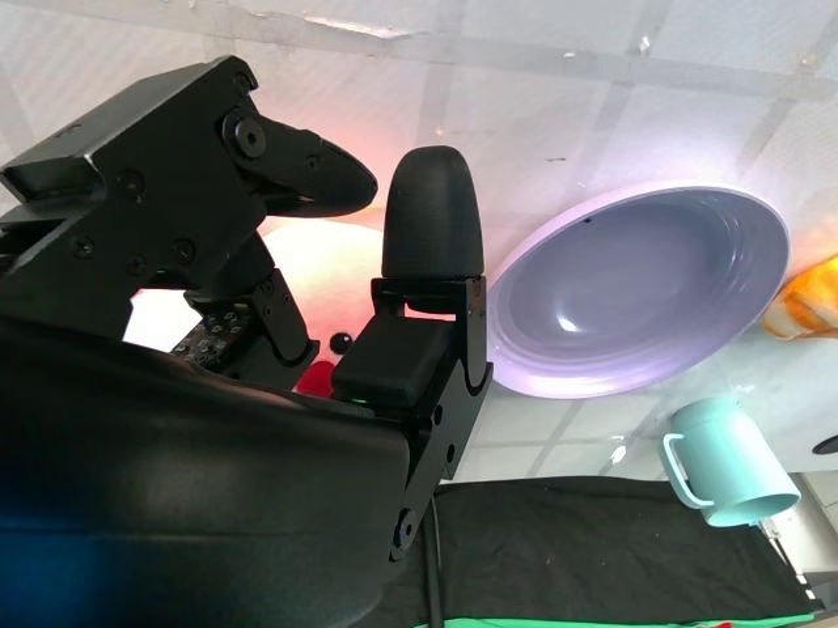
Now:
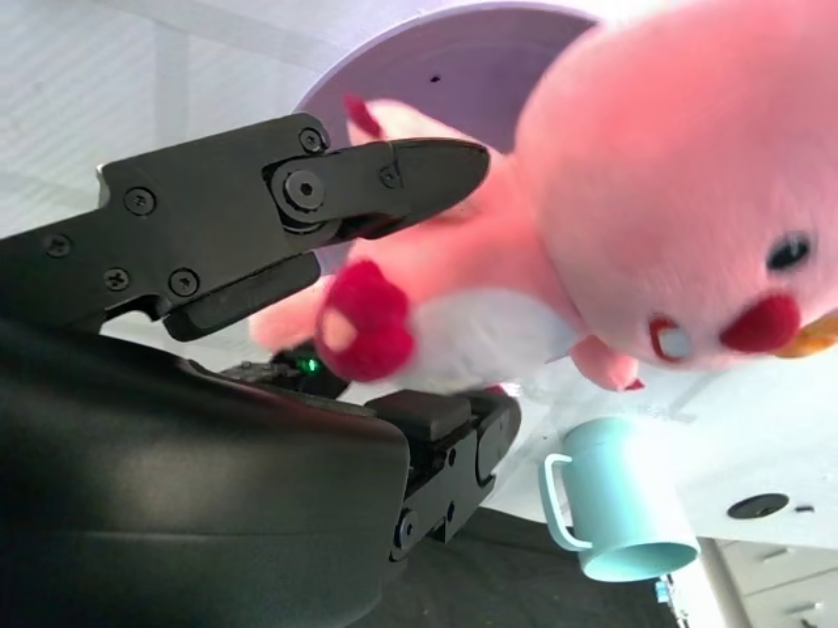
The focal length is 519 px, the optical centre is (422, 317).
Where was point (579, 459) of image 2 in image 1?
[689, 435]
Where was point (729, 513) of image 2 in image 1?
[815, 451]
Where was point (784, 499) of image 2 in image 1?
out of view
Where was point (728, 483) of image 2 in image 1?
[811, 429]
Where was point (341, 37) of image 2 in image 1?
[524, 203]
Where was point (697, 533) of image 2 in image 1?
[787, 471]
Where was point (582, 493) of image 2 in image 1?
[696, 462]
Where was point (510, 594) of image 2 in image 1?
[616, 538]
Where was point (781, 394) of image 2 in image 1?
out of view
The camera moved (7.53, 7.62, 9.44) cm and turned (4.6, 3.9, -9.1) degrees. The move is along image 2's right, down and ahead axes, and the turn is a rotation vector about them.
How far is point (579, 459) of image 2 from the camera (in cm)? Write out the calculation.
Match in image 1: (689, 435)
Lens distortion: small
Without the rotation = (689, 435) rotated by (-4.6, -3.9, 9.1) degrees = (627, 513)
Disparity in y = 513 - 459 = 54 px
Pixels from centre = 513 - 317 = 196 px
Depth = (focal length * move down - pixels from centre * move ahead) / disparity = (519 * 7.62 - 196 * 9.44) / 54 = (3954.78 - 1850.24) / 54 = 2104.54 / 54 = 39.0 cm
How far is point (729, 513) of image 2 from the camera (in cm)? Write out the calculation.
Match in image 1: (815, 451)
Lens distortion: small
Without the rotation = (815, 451) rotated by (-4.6, -3.9, 9.1) degrees = (744, 546)
Disparity in y = 546 - 513 = 33 px
Pixels from centre = 546 - 317 = 229 px
Depth = (focal length * move down - pixels from centre * move ahead) / disparity = (519 * 7.62 - 229 * 9.44) / 33 = (3954.78 - 2161.76) / 33 = 1793.02 / 33 = 54.3 cm
